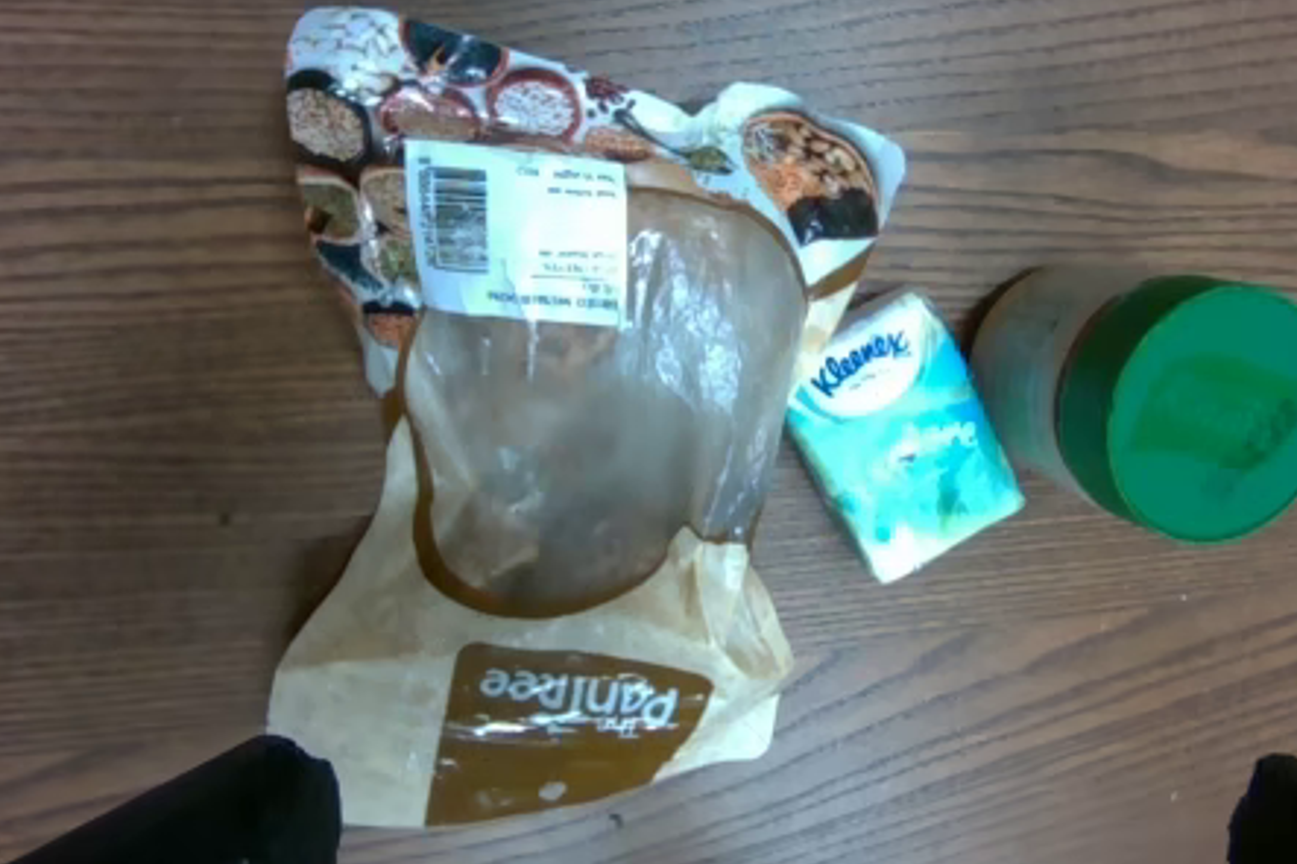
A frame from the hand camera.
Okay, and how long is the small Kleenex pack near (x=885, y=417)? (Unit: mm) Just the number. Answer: 73
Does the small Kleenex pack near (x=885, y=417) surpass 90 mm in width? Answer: No
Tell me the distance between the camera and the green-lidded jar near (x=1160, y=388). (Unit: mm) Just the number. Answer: 229
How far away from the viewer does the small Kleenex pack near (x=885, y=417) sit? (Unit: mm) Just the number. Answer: 274
